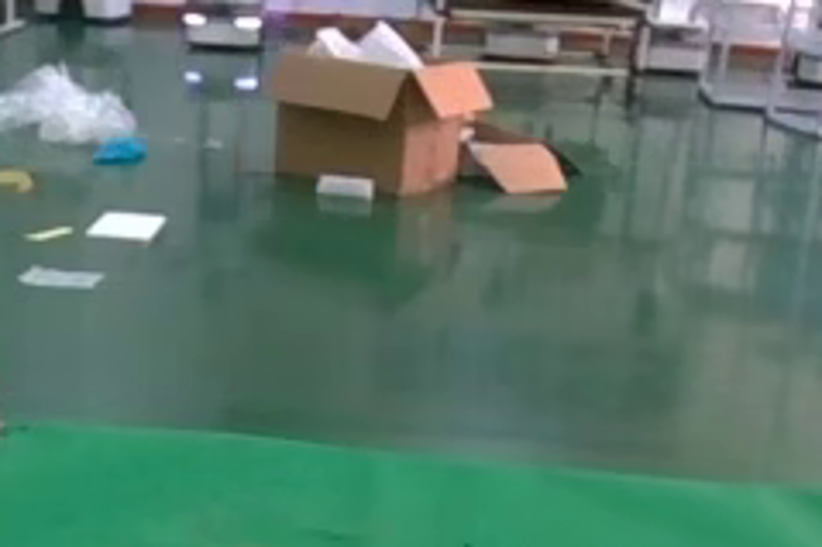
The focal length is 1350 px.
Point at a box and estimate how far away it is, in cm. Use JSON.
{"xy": [373, 122], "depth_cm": 403.5}
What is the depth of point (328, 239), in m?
3.715
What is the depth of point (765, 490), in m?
0.728
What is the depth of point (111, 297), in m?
3.229
